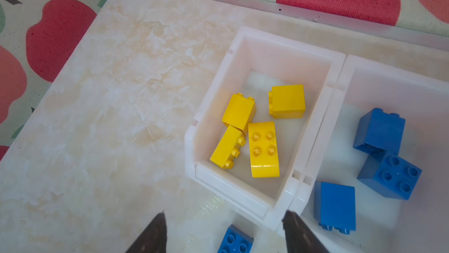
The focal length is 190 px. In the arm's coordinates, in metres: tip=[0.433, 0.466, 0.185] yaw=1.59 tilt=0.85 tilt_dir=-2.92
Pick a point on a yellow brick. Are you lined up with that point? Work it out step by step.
Yellow brick: at (226, 151)
Spot straight below the gripper: (249, 205)
Offset right in the picture ≈ -0.025 m
Offset up in the picture ≈ 0.057 m
Picture right, in the arm's axes = (cos(yaw), sin(yaw)) = (cos(1.59), sin(1.59)) = (-0.019, 1.000)
Picture up, in the arm's axes = (-sin(yaw), cos(yaw)) = (-1.000, -0.019)
Move = offset right × picture right + offset up × picture up = -0.025 × (-0.019, 1.000) + 0.057 × (-1.000, -0.019) = (-0.057, -0.026) m
New position = tip + move = (0.433, 0.466) + (-0.057, -0.026) = (0.376, 0.440) m
Distance to move = √((-0.057)² + (-0.026)²) = 0.063 m
Lined up (within 0.02 m)? 0.063 ≥ 0.02, so no
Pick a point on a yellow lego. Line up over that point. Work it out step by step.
Yellow lego: at (263, 148)
Spot straight below the gripper: (249, 205)
Offset right in the picture ≈ 0.020 m
Offset up in the picture ≈ 0.057 m
Picture right, in the arm's axes = (cos(yaw), sin(yaw)) = (cos(1.59), sin(1.59)) = (-0.019, 1.000)
Picture up, in the arm's axes = (-sin(yaw), cos(yaw)) = (-1.000, -0.019)
Move = offset right × picture right + offset up × picture up = 0.020 × (-0.019, 1.000) + 0.057 × (-1.000, -0.019) = (-0.057, 0.019) m
New position = tip + move = (0.433, 0.466) + (-0.057, 0.019) = (0.376, 0.485) m
Distance to move = √((-0.057)² + 0.019²) = 0.060 m
Already lined up (within 0.02 m)? 0.060 ≥ 0.02, so no
